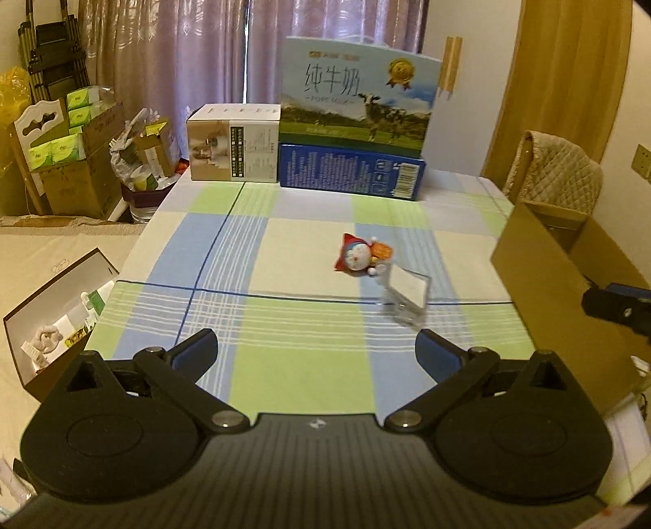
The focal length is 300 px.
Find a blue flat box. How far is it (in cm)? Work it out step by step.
Position in the image: (352, 173)
Edge pixels: (278, 164), (422, 178)
Span in the image = sqrt((422 - 278)^2 + (178 - 164)^2) = 145 px
Physical span ≈ 28.4 cm
Distance = focal length * physical span / span in the image = 300 * 28.4 / 145 = 58.8 cm
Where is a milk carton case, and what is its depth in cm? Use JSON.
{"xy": [358, 104], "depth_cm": 48.2}
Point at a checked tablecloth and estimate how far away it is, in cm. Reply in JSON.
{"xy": [285, 261], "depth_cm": 43.5}
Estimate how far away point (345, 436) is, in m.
0.055
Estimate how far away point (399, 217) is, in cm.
55.1
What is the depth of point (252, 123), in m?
0.513
